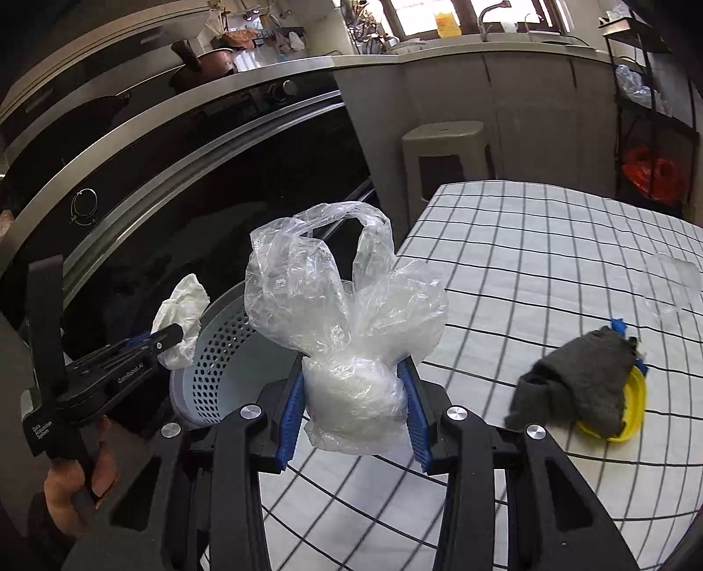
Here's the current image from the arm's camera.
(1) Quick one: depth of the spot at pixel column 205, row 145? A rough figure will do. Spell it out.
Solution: Three hundred sixty-four millimetres.
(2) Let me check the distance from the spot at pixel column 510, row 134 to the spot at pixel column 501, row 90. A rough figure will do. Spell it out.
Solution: One hundred ninety millimetres.
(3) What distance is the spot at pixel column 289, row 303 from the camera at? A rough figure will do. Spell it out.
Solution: One hundred fourteen millimetres.
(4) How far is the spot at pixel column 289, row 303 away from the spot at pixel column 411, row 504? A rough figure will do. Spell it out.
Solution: One hundred sixty-five millimetres.
